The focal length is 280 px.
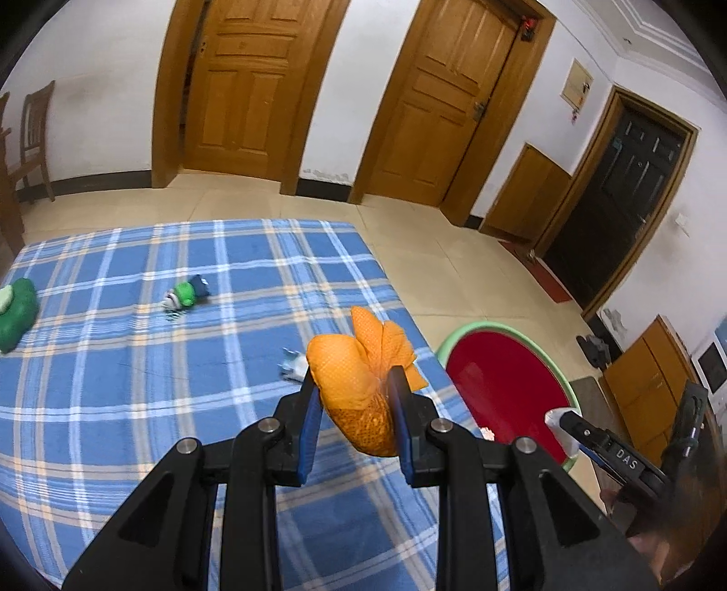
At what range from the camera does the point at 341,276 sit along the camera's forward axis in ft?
1.05

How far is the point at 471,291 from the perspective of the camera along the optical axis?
1.47m

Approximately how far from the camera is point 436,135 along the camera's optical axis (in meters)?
1.76

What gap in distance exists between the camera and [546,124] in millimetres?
1483

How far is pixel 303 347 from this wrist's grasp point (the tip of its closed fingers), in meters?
0.12

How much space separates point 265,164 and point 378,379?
194.2 cm

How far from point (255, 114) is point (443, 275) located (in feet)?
5.10

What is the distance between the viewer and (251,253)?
0.30 m

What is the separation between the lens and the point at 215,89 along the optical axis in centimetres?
123.6

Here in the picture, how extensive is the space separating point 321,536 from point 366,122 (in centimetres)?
176.1

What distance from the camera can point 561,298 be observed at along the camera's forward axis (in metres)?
1.88

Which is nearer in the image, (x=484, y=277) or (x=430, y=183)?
(x=484, y=277)

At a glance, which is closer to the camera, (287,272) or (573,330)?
(287,272)

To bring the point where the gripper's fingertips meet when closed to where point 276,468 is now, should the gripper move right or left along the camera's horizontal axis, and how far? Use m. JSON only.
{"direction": "left", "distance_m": 0.022}

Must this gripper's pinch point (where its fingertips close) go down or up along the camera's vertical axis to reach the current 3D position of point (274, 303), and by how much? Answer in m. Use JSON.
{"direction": "up", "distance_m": 0.032}

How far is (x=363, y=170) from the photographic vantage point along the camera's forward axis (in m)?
1.65

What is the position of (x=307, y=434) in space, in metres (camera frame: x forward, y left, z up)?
(0.075, 0.016, -0.040)

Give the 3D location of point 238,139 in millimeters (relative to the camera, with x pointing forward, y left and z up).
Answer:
(1519, 818, 1083)

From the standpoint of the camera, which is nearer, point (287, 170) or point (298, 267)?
point (298, 267)

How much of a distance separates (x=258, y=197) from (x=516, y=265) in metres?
1.94

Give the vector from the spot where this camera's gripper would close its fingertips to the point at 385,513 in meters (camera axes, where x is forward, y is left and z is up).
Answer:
(0.021, -0.018, -0.112)

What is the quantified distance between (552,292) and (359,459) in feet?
7.56

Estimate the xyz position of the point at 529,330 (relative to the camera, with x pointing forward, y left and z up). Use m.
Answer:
(1.375, -0.962, -0.170)

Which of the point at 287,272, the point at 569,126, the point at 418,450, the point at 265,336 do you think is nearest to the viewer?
the point at 418,450

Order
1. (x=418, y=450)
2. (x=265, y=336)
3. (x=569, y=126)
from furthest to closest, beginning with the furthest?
1. (x=569, y=126)
2. (x=265, y=336)
3. (x=418, y=450)

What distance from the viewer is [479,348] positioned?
1.291 ft

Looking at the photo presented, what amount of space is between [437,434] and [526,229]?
2.75 m
